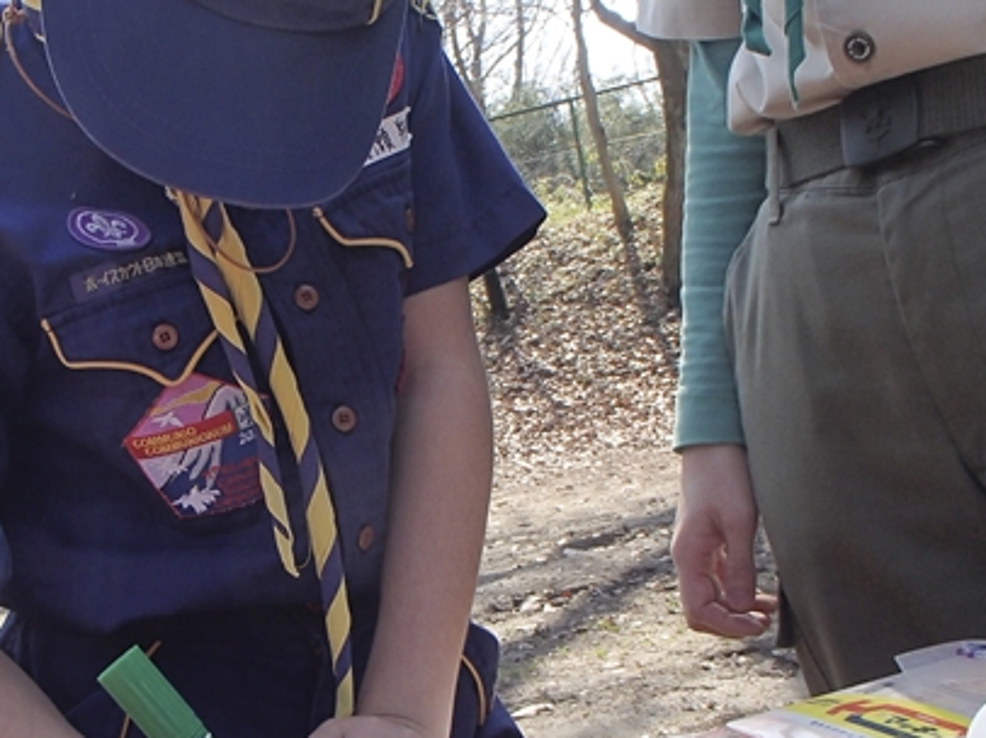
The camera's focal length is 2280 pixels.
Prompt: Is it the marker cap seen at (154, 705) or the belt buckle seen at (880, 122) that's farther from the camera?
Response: belt buckle

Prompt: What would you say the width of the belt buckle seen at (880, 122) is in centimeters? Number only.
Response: 4.2

